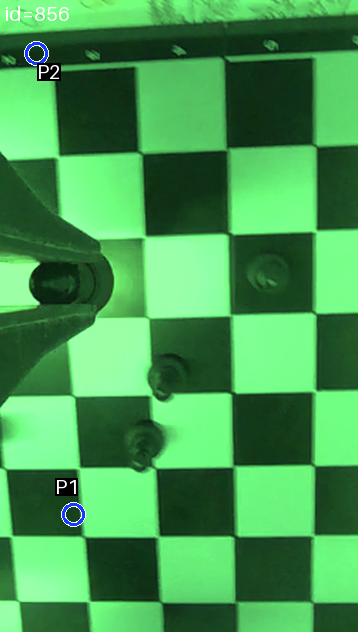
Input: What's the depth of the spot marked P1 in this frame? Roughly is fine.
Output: 26 cm
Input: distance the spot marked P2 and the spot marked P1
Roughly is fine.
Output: 19 cm
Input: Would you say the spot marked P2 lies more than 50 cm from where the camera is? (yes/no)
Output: No
